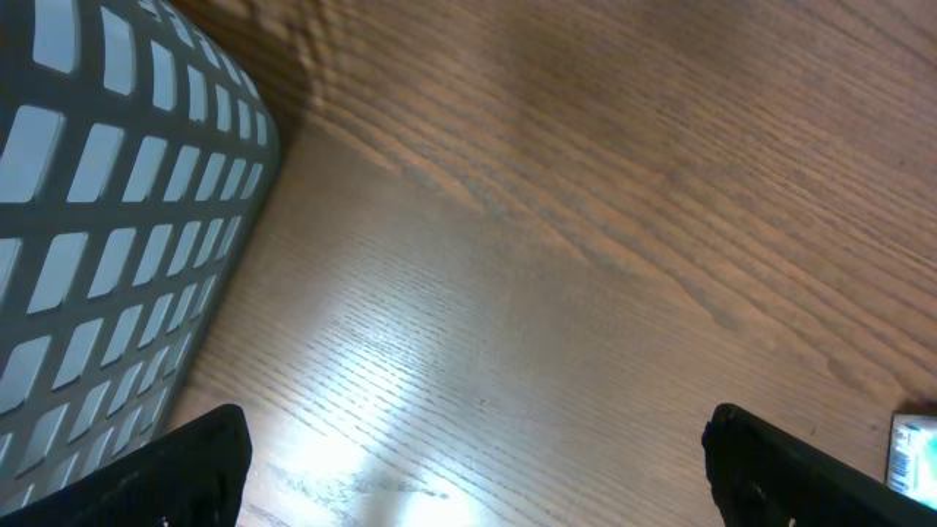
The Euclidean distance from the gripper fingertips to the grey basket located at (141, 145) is 0.143 m.
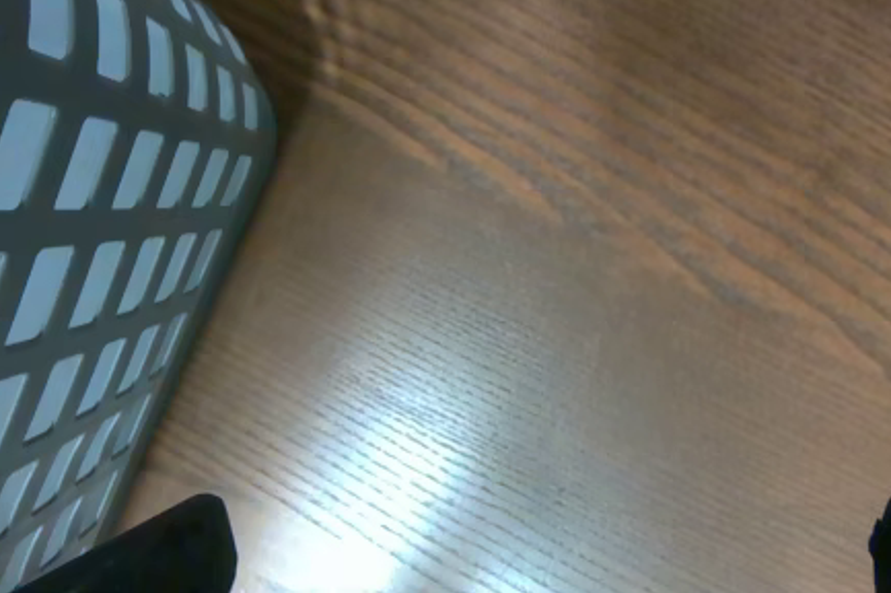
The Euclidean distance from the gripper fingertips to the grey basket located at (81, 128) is 0.143 m.
